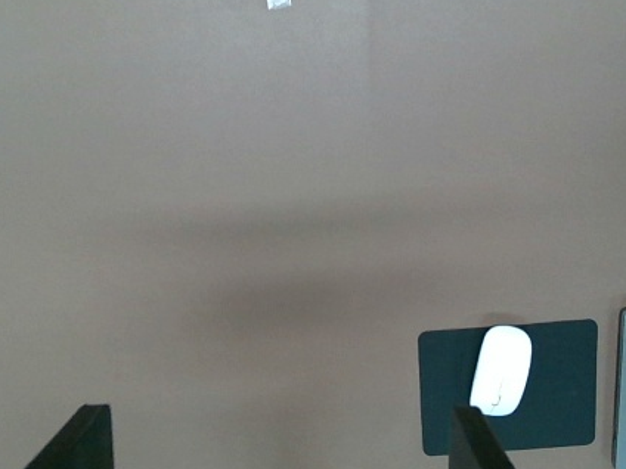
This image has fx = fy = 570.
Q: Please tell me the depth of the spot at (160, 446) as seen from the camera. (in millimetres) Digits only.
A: 707
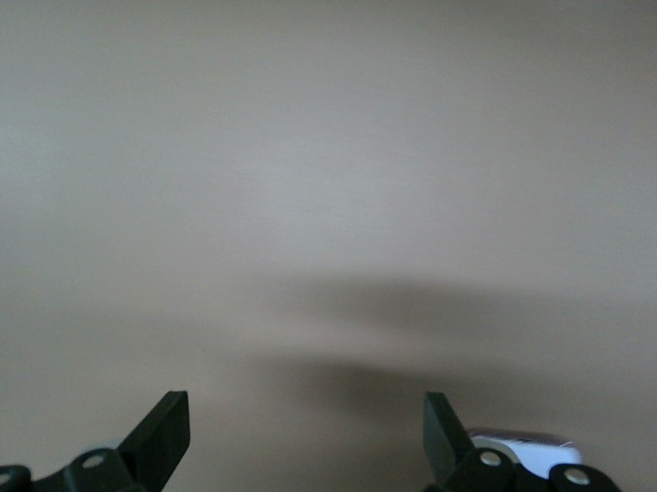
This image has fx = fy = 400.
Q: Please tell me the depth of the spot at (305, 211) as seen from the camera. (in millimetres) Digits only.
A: 296
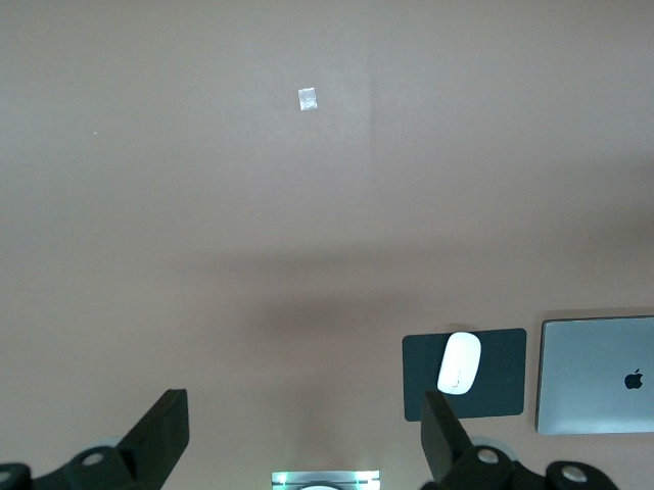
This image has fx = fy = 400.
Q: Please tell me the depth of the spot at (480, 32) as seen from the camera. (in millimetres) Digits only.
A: 556
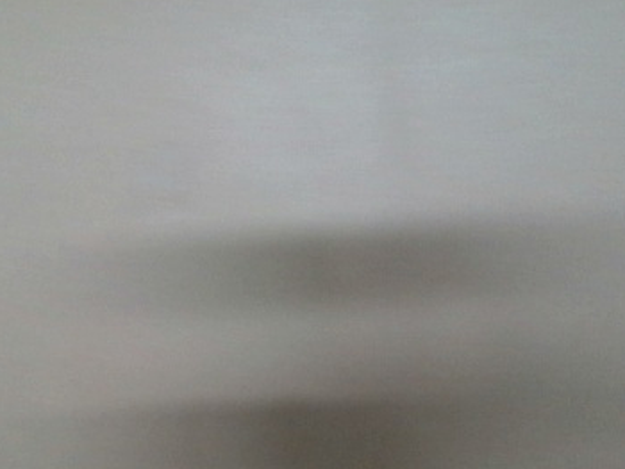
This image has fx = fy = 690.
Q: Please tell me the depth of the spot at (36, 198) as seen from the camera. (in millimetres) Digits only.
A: 288
